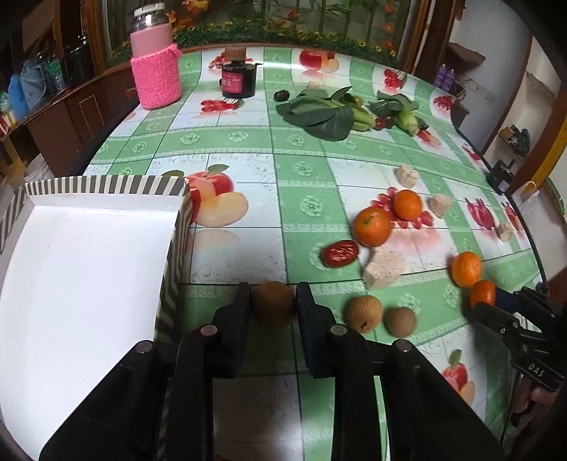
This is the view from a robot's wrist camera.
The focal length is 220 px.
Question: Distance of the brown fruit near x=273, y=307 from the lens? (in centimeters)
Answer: 10.6 cm

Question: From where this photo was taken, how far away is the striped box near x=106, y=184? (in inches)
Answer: 5.4 in

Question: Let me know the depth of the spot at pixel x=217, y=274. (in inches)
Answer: 5.8 in

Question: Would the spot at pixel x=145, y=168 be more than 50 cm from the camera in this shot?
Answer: No

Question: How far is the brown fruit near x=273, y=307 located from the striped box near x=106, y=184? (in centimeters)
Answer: 16.0 cm

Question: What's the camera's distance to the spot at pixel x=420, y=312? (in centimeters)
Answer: 13.9 cm

